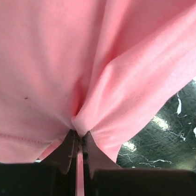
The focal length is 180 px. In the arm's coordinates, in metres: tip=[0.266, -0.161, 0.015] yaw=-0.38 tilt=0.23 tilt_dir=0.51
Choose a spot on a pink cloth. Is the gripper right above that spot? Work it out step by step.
Pink cloth: at (27, 68)
Going straight down, the gripper lands at: (80, 131)
Gap right in the image ~ -0.032 m
Gap up in the image ~ 0.061 m
Image right, in the arm's axes = (cos(yaw), sin(yaw)) = (cos(-0.38), sin(-0.38)) = (0.929, -0.371)
Image up, in the arm's axes = (-sin(yaw), cos(yaw)) = (0.371, 0.929)
Move = gap right * image right + gap up * image up = -0.032 * (0.929, -0.371) + 0.061 * (0.371, 0.929) = (-0.007, 0.069) m
Target = tip + move = (0.266, -0.161) + (-0.007, 0.069) = (0.259, -0.092) m
Length of the move = sqrt((-0.007)**2 + 0.069**2) = 0.069 m
Lined up (within 0.02 m)? 0.069 >= 0.02, so no
